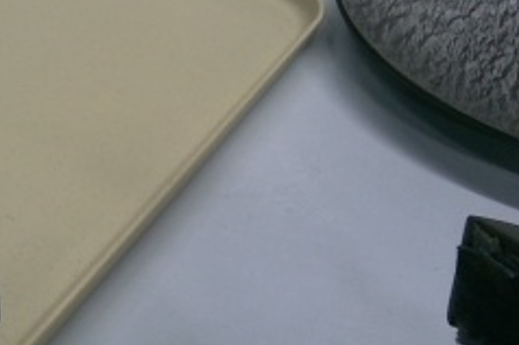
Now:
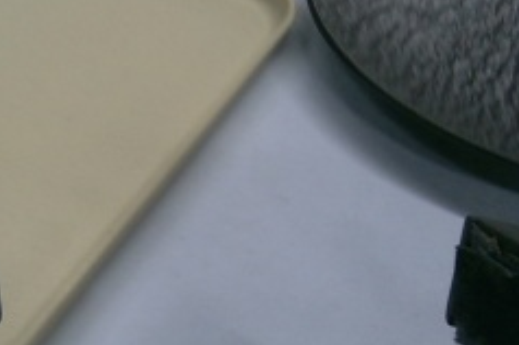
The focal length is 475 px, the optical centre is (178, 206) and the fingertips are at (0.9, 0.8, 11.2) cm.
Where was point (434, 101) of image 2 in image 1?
[450, 91]
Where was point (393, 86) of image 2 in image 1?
[415, 76]
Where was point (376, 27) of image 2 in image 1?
[396, 28]
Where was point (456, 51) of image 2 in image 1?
[466, 54]
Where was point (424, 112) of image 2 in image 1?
[442, 97]
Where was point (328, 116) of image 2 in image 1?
[353, 103]
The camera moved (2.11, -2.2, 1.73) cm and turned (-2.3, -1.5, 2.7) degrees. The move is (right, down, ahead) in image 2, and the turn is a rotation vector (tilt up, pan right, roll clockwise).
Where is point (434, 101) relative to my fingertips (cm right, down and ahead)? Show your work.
Same point in image 1: (450, 91)
Lens distortion: small
Without the rotation = (450, 91) rotated by (2.3, 1.5, -2.7) degrees = (464, 55)
Shift in y = 55 - 101 = -46 px
Pixels from centre = 55 - 206 = -151 px
Depth = (focal length · move down - pixels from centre · move ahead) / shift = (475 · (-2.2) - (-151) · 1.73) / (-46) = (-1045 - (-261.23)) / (-46) = -783.77 / (-46) = 17.0 cm
Right of the camera = (x - centre x) · depth / focal length = (434 - 178) · 17.0 / 475 = 9.2 cm
Down from the camera = (y - centre y) · depth / focal length = (101 - 206) · 17.0 / 475 = -3.8 cm
Offset = (right, down, depth) - fingertips = (9.2, -3.8, 17.0) - (0.9, 0.8, 11.2) = (8.3, -4.6, 5.8) cm
If I closed now, would that point be between the fingertips? no
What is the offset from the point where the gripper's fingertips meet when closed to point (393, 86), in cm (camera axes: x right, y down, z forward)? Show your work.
Same point in image 1: (415, 76)
Lens distortion: small
Without the rotation = (415, 76) rotated by (2.3, 1.5, -2.7) degrees = (427, 42)
Shift in y = 42 - 86 = -44 px
Pixels from centre = 42 - 206 = -164 px
Depth = (focal length · move down - pixels from centre · move ahead) / shift = (475 · (-2.2) - (-164) · 1.73) / (-44) = (-1045 - (-283.72)) / (-44) = -761.28 / (-44) = 17.3 cm
Right of the camera = (x - centre x) · depth / focal length = (393 - 178) · 17.3 / 475 = 7.8 cm
Down from the camera = (y - centre y) · depth / focal length = (86 - 206) · 17.3 / 475 = -4.4 cm
Offset = (right, down, depth) - fingertips = (7.8, -4.4, 17.3) - (0.9, 0.8, 11.2) = (6.9, -5.2, 6.1) cm
If I closed now, would that point be between the fingertips? no
